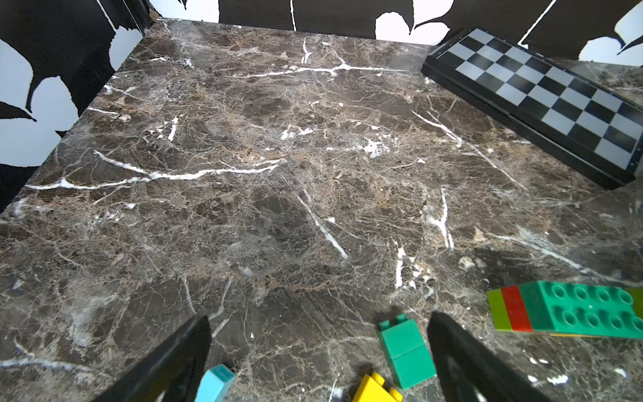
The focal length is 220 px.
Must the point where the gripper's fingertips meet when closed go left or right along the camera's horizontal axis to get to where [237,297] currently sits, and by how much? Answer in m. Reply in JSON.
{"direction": "left", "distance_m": 0.073}

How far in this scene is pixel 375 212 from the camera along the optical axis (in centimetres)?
25.5

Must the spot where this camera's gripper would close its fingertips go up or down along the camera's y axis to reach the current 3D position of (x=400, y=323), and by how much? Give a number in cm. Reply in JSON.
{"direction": "down", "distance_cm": 5.4}

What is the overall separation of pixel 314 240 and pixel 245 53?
330 mm

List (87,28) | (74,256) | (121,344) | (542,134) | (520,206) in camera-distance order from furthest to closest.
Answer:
(87,28), (542,134), (520,206), (74,256), (121,344)

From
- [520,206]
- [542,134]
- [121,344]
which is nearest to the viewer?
[121,344]

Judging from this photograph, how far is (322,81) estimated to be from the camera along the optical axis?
0.36 meters

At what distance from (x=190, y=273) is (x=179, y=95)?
0.25 metres

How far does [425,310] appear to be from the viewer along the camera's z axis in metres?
0.21

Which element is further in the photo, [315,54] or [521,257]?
[315,54]

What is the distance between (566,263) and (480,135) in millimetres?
169

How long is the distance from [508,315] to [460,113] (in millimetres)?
258

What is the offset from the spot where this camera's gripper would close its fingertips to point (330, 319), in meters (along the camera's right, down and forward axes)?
(0.013, 0.055, 0.109)

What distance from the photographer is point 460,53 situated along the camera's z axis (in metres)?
0.35

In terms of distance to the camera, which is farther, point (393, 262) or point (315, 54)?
point (315, 54)

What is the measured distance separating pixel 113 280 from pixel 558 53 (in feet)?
2.54

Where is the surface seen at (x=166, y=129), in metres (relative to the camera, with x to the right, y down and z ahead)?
(-0.199, -0.082, 0.301)

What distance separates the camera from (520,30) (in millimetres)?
413

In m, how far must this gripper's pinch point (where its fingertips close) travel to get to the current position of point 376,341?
0.14

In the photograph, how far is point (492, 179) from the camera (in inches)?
11.09

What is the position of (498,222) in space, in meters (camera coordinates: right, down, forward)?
(0.207, 0.029, 0.254)

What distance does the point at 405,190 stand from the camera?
0.27 m

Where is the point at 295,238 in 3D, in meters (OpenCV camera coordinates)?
(-0.022, 0.043, 0.238)

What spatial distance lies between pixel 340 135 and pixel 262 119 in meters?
0.11

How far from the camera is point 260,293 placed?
0.21 metres

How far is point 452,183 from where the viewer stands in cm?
27.6
